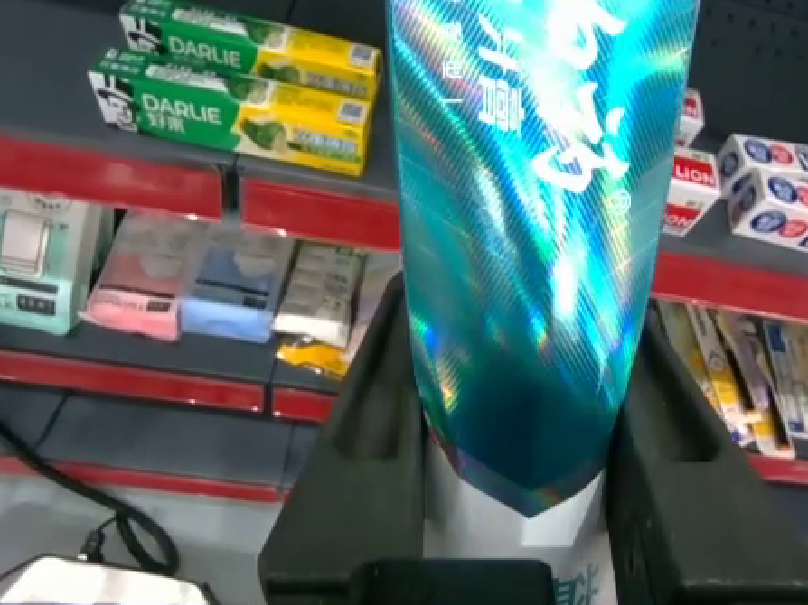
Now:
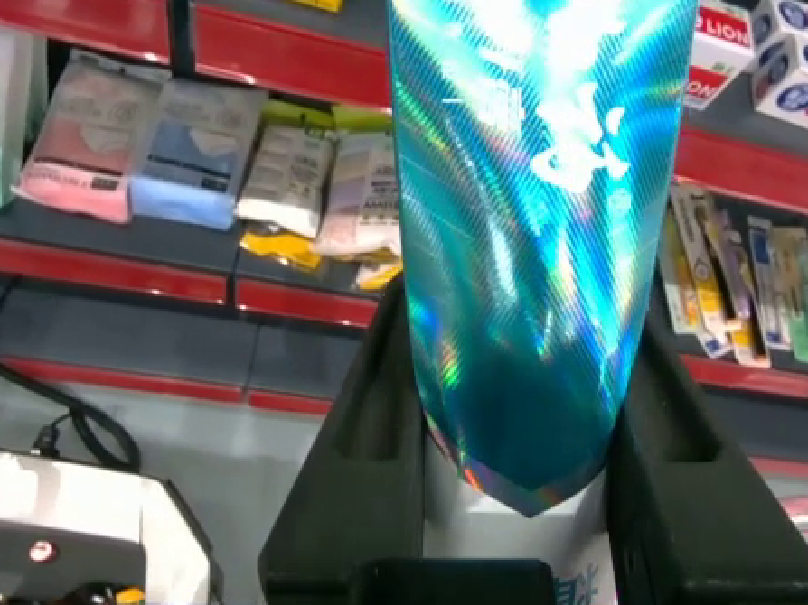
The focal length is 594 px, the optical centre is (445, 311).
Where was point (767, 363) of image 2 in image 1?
[791, 453]
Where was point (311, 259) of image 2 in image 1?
[341, 367]
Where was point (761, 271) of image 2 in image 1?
[778, 360]
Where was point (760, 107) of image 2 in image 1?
[736, 230]
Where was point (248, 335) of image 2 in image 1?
[283, 437]
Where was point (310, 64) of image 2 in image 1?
[337, 219]
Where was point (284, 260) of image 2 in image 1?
[317, 369]
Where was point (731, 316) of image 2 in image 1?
[750, 407]
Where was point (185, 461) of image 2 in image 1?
[221, 562]
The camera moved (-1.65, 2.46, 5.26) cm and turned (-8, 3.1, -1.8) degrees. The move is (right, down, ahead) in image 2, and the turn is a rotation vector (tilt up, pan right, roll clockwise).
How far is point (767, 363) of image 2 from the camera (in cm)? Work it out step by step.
Match in image 1: (791, 453)
Lens distortion: small
Corrected for the turn = (791, 453) rotated by (8, -3.1, 1.8) degrees = (739, 374)
Disparity in x = 739 - 767 = -28 px
Pixels from centre = 739 - 445 = 294 px
Depth = (focal length * move right - pixels from centre * move ahead) / disparity = (594 * (-1.65) - 294 * 5.26) / (-28) = (-980.1 - 1546.44) / (-28) = -2526.54 / (-28) = 90.2 cm
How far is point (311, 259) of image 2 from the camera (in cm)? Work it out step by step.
Match in image 1: (341, 367)
Lens distortion: small
Corrected for the turn = (341, 367) rotated by (8, -3.1, 1.8) degrees = (307, 280)
Disparity in y = 280 - 259 = 21 px
Pixels from centre = 280 - 311 = -31 px
Depth = (focal length * move down - pixels from centre * move ahead) / disparity = (594 * 2.46 - (-31) * 5.26) / 21 = (1461.24 - (-163.06)) / 21 = 1624.3 / 21 = 77.3 cm
